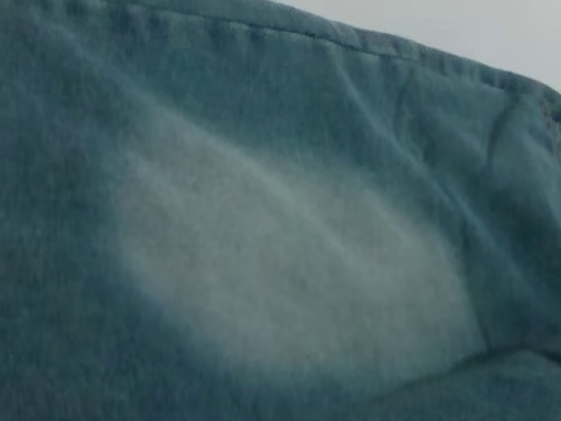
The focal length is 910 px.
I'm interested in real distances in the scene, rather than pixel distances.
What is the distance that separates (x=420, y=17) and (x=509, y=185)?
110 mm

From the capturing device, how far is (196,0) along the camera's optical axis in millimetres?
343

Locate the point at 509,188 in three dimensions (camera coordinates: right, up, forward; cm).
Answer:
(10.5, 1.0, 43.0)

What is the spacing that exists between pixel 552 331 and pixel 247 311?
6.63 inches

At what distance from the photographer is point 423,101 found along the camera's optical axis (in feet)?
1.396

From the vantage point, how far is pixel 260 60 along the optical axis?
1.172ft

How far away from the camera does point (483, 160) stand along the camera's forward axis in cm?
43.2

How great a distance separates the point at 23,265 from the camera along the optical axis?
239mm

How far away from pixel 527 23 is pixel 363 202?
0.921 feet

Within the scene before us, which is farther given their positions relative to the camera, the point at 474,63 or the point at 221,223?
the point at 474,63

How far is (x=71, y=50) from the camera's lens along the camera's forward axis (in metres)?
0.291

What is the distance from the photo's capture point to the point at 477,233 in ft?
1.310

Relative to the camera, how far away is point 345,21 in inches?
16.99

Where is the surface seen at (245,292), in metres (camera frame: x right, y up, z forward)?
(-0.011, -0.026, 0.290)

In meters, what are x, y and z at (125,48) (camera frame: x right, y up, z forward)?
(-0.052, 0.055, 0.308)

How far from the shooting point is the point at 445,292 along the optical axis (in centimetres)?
36.5

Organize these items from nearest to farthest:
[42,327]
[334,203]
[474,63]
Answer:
[42,327], [334,203], [474,63]

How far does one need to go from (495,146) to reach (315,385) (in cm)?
19.9

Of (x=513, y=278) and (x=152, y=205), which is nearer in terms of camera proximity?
(x=152, y=205)

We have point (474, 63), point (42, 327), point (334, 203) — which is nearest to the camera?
point (42, 327)

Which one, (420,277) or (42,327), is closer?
(42,327)

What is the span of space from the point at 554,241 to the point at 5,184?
27.2 centimetres

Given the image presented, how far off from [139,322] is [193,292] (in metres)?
0.025
